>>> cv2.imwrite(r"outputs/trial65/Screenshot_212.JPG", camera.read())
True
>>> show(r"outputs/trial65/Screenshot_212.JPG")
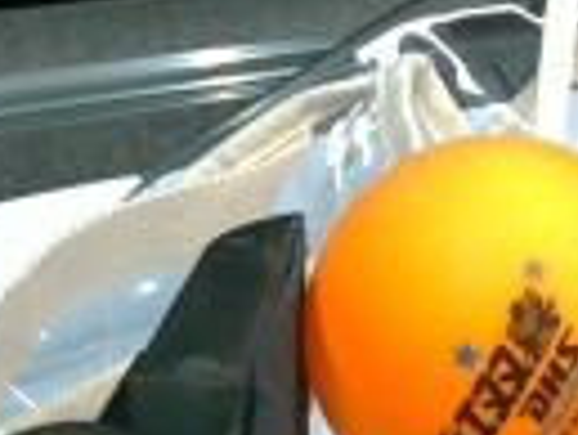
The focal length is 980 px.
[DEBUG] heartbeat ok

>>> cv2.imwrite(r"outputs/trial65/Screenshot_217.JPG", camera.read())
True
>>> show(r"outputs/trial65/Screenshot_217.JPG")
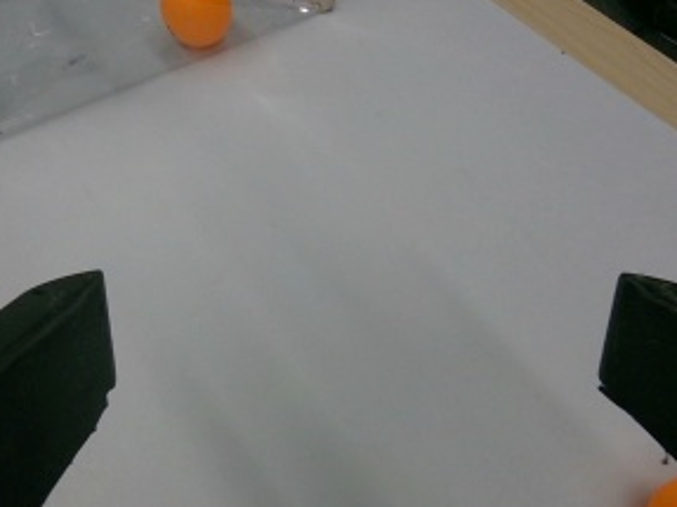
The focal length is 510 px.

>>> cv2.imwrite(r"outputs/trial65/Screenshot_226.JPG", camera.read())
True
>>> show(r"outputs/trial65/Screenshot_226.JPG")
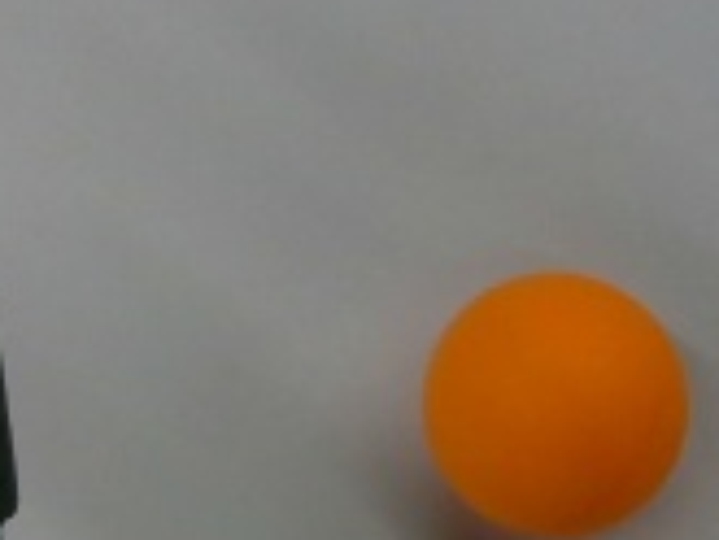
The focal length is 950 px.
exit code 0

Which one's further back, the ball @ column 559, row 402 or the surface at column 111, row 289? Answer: Comparing the surface at column 111, row 289 and the ball @ column 559, row 402, the more distant object is the surface at column 111, row 289.
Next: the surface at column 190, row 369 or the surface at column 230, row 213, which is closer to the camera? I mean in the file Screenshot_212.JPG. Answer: Between the surface at column 190, row 369 and the surface at column 230, row 213, the one more in the foreground is the surface at column 190, row 369.
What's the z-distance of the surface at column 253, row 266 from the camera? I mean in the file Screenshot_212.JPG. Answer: Looking through the camera, the surface at column 253, row 266 is about 91 mm away.
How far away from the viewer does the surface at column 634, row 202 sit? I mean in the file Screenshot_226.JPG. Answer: The distance from the camera to the surface at column 634, row 202 is 178 mm.
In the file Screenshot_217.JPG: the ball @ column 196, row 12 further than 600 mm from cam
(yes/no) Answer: No
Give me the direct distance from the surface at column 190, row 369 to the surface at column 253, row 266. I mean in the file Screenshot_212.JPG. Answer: The vector from the surface at column 190, row 369 to the surface at column 253, row 266 has a length of 20 mm.
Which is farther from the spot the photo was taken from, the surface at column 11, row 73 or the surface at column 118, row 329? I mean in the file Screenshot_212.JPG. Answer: Looking at the surface at column 11, row 73 and the surface at column 118, row 329, the one further back is the surface at column 11, row 73.
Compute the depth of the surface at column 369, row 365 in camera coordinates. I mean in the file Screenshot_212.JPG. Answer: The surface at column 369, row 365 appears at a camera distance of 83 mm.
